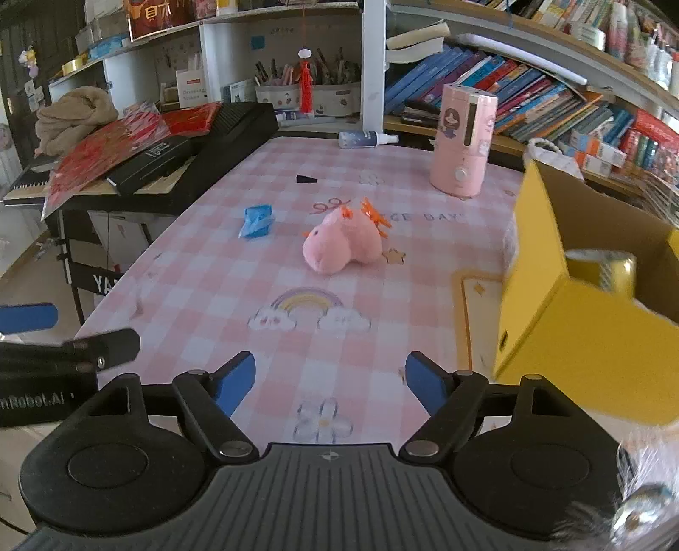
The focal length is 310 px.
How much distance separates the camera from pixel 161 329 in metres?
0.264

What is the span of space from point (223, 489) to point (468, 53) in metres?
0.749

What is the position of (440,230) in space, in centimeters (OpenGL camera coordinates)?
(14.0, 6.3, -37.3)

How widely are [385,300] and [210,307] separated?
0.164 m

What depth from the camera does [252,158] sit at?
1.812 feet

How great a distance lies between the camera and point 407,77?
22.21 inches

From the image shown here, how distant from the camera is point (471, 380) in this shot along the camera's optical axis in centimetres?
8.4

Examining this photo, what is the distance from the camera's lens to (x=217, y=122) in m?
0.571

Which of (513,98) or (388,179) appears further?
(513,98)

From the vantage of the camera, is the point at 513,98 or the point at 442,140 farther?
the point at 513,98

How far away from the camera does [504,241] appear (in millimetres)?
345

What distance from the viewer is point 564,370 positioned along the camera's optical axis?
17.9cm

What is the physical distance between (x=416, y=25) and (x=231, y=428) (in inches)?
32.97

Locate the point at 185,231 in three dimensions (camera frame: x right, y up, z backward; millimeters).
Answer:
(-184, 65, -380)

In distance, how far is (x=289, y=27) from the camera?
68.9cm

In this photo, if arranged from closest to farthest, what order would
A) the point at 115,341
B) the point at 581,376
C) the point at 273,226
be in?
the point at 115,341
the point at 581,376
the point at 273,226

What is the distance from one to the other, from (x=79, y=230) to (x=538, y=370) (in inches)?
89.02

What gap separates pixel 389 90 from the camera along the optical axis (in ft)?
1.942

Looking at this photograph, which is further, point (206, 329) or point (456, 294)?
point (456, 294)

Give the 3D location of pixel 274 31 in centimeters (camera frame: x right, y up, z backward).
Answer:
(-15.4, 73.0, -70.3)

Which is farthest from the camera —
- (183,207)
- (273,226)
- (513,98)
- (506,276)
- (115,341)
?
(513,98)

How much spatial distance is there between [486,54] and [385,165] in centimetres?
36.9

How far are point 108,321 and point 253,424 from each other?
0.639 ft
